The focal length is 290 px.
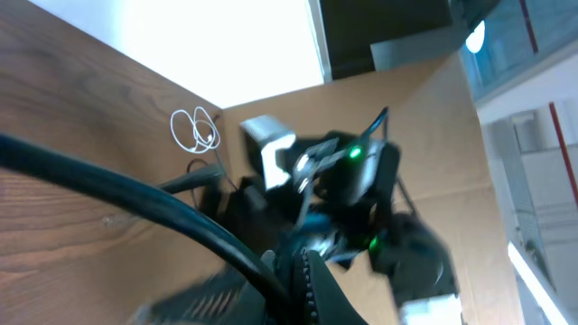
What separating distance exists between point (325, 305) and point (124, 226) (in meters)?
0.507

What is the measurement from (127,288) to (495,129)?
380.1 centimetres

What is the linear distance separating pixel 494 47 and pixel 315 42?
313.6 cm

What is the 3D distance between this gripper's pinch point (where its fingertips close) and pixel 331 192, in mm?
174

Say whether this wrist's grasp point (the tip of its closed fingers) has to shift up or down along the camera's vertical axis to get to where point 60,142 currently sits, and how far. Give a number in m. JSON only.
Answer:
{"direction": "up", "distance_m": 0.062}

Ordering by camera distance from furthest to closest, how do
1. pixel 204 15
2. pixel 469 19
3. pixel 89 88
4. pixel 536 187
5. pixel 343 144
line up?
pixel 536 187
pixel 469 19
pixel 204 15
pixel 89 88
pixel 343 144

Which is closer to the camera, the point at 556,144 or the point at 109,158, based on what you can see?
the point at 109,158

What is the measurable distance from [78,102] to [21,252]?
0.723ft

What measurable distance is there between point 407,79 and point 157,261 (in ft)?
2.665

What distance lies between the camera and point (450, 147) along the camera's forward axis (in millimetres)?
855

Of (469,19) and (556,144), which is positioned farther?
(556,144)

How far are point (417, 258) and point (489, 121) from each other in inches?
127.76

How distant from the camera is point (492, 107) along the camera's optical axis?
2.085 m

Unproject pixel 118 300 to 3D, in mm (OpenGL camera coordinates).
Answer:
(-260, -207, -438)

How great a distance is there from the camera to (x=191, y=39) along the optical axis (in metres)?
0.567

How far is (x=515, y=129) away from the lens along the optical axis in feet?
9.941

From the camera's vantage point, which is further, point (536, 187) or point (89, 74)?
point (536, 187)

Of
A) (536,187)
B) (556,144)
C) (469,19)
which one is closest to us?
(469,19)

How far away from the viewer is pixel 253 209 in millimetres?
237

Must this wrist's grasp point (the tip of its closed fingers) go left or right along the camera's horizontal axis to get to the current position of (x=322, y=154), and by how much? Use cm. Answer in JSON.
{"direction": "right", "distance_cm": 2.6}

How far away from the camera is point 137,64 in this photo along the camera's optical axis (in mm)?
592

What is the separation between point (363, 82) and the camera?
35.48 inches

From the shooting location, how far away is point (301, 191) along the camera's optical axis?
0.216m

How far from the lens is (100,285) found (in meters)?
0.414

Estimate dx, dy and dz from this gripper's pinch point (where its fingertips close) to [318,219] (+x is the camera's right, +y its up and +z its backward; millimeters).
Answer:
(25, -16, -164)

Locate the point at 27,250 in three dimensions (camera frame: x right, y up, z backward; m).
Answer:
(-0.300, -0.100, -0.330)

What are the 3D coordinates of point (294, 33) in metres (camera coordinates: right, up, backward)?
(0.008, 0.277, -0.627)
